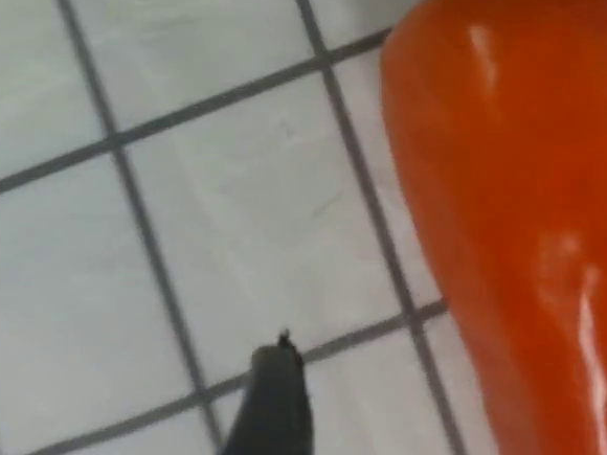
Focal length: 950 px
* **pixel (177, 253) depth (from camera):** 18 cm
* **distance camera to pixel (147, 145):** 17 cm
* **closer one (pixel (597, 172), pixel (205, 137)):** pixel (597, 172)
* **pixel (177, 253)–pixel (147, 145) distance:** 2 cm
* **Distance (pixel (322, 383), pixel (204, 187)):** 4 cm
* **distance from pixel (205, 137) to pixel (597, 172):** 7 cm
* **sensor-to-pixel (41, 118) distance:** 17 cm
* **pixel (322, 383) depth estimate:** 18 cm
